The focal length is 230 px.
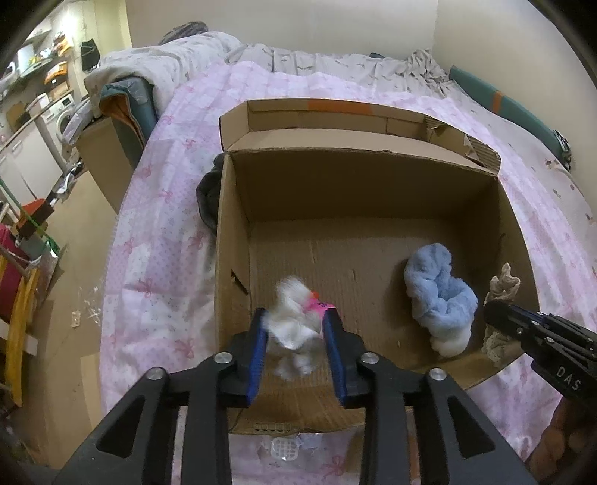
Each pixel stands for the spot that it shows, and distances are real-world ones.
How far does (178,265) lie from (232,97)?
0.430 metres

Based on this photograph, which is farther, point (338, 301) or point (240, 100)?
point (240, 100)

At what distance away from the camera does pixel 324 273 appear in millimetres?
229

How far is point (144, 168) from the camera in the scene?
0.303 meters

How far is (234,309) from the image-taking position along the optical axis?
14.7 cm

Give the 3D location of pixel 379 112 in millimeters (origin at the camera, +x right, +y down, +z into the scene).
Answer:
(128, -218, 288)

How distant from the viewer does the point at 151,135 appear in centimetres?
31.6

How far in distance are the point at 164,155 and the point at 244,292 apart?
0.927ft

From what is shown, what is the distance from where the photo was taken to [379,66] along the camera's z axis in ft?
2.876

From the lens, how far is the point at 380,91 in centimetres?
62.5

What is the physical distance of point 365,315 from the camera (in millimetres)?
213

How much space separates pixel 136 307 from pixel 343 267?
0.762ft

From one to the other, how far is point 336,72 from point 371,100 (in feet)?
0.986

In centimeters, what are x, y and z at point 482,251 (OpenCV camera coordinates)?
(22.4, -0.3, 21.0)

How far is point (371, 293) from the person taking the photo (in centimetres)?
22.2

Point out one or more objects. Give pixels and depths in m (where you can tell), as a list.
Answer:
- blue fluffy cloth (438, 299): 0.193 m
- dark garment (207, 194): 0.254 m
- crumpled grey duvet (179, 56)
- pink bow-print quilt (157, 231): 0.249 m

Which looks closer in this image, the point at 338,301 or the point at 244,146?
the point at 244,146
